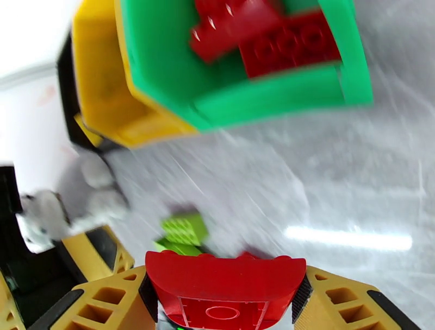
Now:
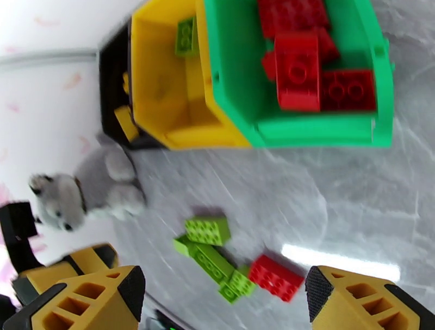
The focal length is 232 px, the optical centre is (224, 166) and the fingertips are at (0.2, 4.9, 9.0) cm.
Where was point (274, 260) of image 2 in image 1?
[257, 256]
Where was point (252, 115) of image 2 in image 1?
[186, 94]
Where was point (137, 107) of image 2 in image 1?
[84, 110]
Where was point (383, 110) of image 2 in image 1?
[348, 55]
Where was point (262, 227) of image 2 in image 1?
[238, 221]
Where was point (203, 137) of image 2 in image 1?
[152, 128]
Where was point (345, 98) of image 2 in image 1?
[302, 51]
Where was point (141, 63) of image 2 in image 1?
[83, 64]
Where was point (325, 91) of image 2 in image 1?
[273, 48]
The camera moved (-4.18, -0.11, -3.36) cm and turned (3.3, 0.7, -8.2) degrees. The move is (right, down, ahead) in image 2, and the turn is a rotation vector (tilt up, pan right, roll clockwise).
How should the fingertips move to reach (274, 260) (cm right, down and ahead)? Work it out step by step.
Match in image 1: (257, 256)
Lens distortion: too large to triangulate
Depth ~ 25.3 cm
Right of the camera ~ 6.0 cm
Down from the camera ~ 11.3 cm
From the fingertips = (right, down, depth) - fingertips = (6.0, 11.3, 25.3) - (0.2, 4.9, 9.0) = (5.8, 6.4, 16.3) cm
Between the fingers? no
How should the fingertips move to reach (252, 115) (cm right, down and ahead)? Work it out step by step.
Match in image 1: (186, 94)
Lens distortion: small
Corrected for the turn = (186, 94) rotated by (-3.3, -0.7, 8.2) degrees = (193, 103)
Parallax in x = 193 - 252 = -59 px
Pixels from centre = 193 - 224 = -31 px
Depth = (focal length * move right - pixels from centre * move ahead) / parallax = (232 * (-4.18) - (-31) * (-3.36)) / (-59) = (-969.76 - 104.16) / (-59) = -1073.92 / (-59) = 18.2 cm
Right of the camera = (x - centre x) * depth / focal length = (252 - 224) * 18.2 / 232 = 2.2 cm
Down from the camera = (y - centre y) * depth / focal length = (115 - 166) * 18.2 / 232 = -4.0 cm
From the fingertips = (right, down, depth) - fingertips = (2.2, -4.0, 18.2) - (0.2, 4.9, 9.0) = (2.0, -8.9, 9.2) cm
Between the fingers? no
